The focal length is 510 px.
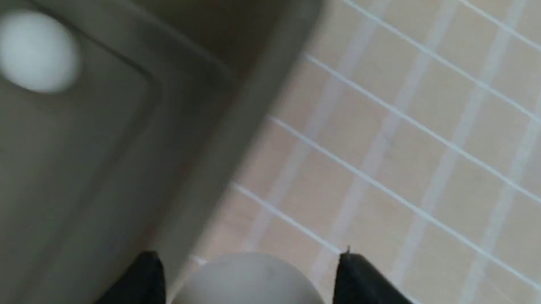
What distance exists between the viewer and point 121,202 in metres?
0.274

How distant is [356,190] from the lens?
0.305 meters

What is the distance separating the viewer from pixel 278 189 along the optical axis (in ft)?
0.969

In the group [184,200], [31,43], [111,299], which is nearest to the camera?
[111,299]

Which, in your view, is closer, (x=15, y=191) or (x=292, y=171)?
(x=15, y=191)

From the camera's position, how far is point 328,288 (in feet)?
0.930

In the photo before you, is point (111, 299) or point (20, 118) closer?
point (111, 299)

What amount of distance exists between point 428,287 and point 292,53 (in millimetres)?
162

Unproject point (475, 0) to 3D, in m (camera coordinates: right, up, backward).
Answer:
(0.140, 0.103, -0.365)

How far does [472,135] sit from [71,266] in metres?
0.250

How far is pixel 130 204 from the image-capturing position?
274 mm

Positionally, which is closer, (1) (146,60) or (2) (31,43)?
(2) (31,43)

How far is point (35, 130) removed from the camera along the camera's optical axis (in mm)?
274

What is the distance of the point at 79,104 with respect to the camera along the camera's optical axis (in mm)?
283

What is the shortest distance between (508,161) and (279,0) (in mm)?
187

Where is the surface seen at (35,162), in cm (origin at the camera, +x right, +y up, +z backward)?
(-12.6, -0.6, -27.0)

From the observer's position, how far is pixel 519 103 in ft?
1.135

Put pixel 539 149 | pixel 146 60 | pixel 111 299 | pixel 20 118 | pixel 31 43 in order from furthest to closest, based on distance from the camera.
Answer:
pixel 539 149, pixel 146 60, pixel 20 118, pixel 31 43, pixel 111 299

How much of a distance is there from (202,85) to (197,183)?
0.402 ft

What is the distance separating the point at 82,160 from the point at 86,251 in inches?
1.95

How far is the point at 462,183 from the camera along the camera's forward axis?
1.049 ft

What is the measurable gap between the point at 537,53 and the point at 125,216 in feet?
0.953

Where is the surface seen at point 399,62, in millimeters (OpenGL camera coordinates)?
(82, 58, -338)
